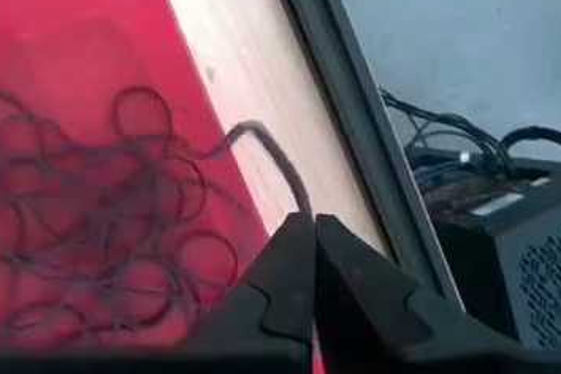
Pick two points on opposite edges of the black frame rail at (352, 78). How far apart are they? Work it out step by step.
Real size ≈ 2.5 cm
Edge pixels: (321, 91), (369, 72)
Apparent size = √((369 - 321)² + (91 - 72)²) = 52 px
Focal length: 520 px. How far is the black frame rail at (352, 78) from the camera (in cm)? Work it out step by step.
Distance from the camera = focal length × real size / apparent size = 520 × 2.5 / 52 = 25.0 cm
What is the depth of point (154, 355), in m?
0.04
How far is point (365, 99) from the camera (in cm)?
24.3
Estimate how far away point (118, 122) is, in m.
0.22
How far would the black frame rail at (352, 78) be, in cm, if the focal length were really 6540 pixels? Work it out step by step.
Distance from the camera = focal length × real size / apparent size = 6540 × 2.5 / 52 = 314.4 cm
